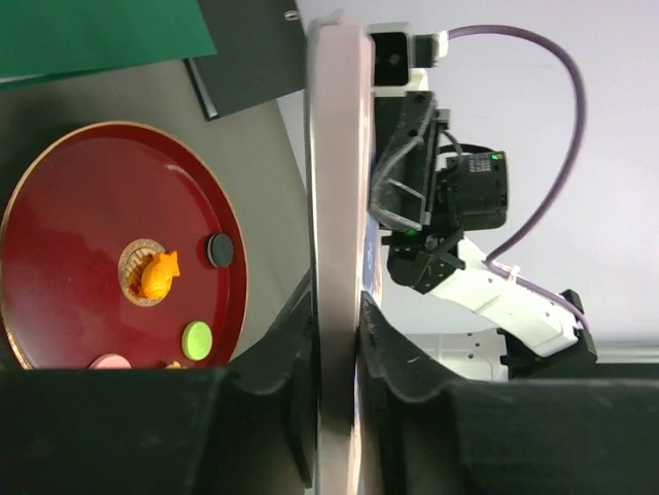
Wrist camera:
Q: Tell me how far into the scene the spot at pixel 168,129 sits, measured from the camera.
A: 48.0 centimeters
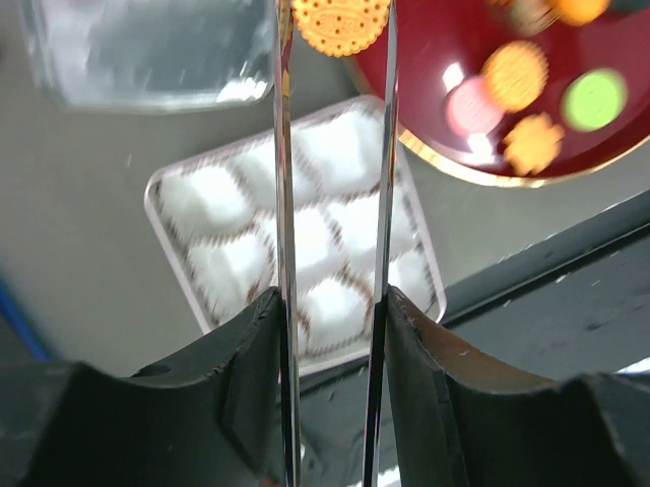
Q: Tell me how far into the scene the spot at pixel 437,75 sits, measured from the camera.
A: 31.5 centimeters
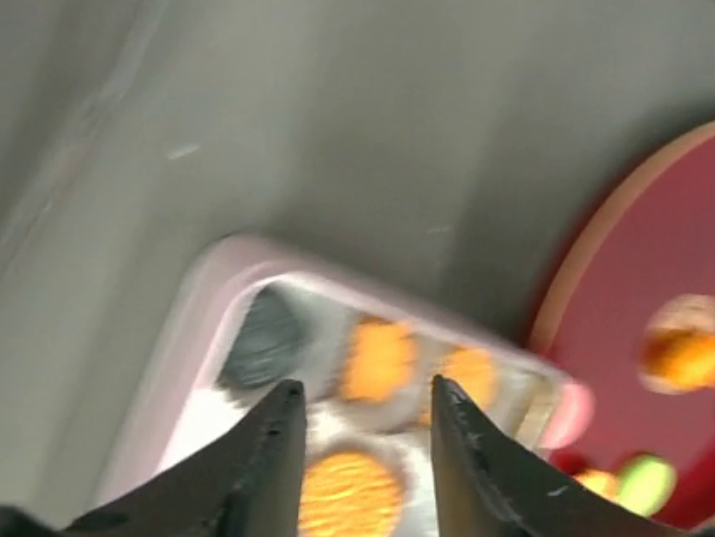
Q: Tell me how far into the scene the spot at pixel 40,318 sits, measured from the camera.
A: 26.6 centimeters
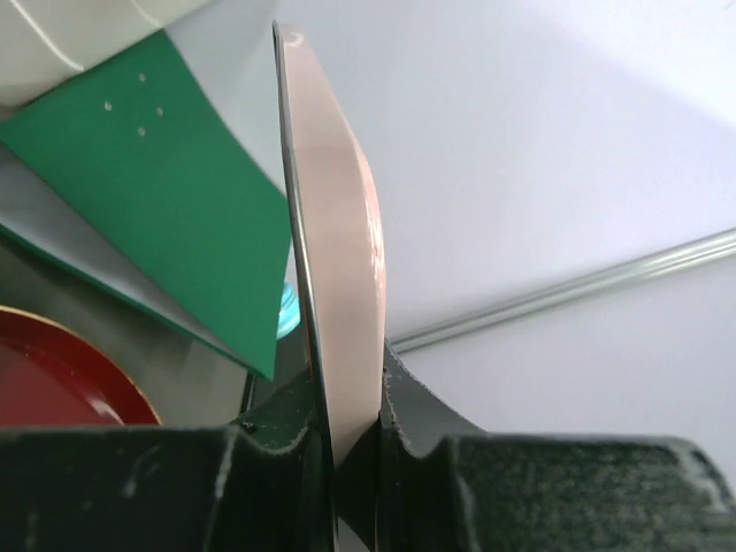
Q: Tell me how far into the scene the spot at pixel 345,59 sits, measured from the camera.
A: 55.1 centimeters
